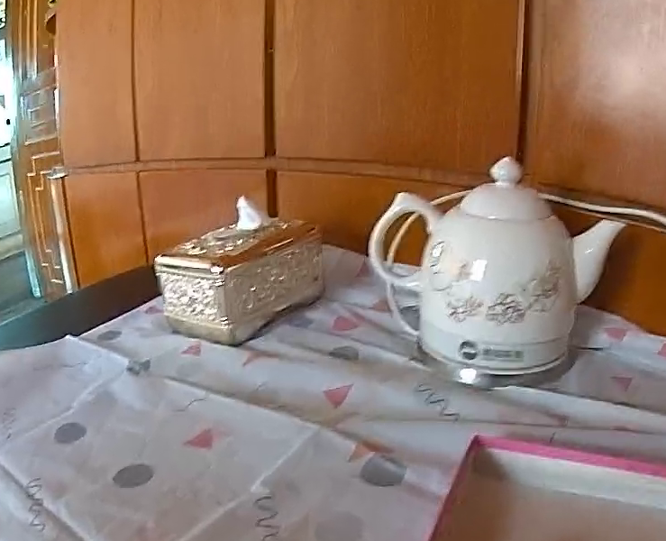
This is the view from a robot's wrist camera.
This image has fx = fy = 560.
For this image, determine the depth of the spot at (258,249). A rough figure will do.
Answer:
60 centimeters.
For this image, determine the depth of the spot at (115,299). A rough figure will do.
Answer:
76 centimeters.
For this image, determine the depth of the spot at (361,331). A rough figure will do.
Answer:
58 centimeters.
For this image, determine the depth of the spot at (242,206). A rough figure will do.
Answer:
64 centimeters.
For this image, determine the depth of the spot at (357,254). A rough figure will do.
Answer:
75 centimeters.
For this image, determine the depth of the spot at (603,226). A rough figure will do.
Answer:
46 centimeters.
